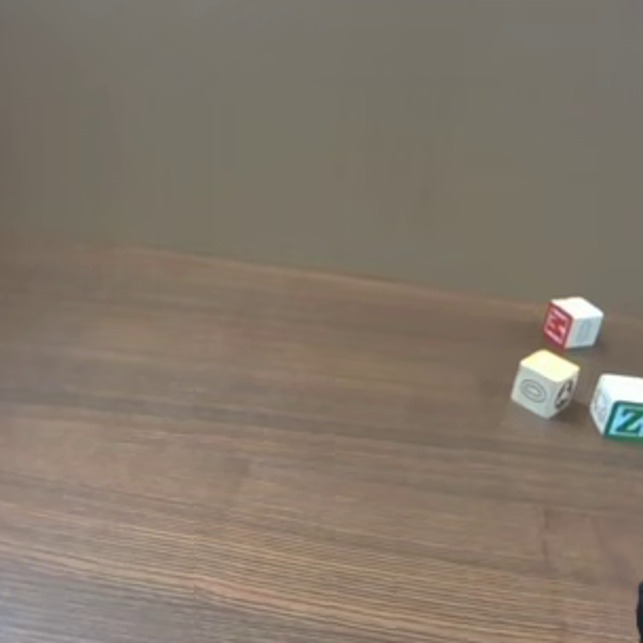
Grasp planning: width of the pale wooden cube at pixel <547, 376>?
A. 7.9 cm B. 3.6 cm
B
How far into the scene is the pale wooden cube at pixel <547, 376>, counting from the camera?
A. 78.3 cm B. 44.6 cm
B
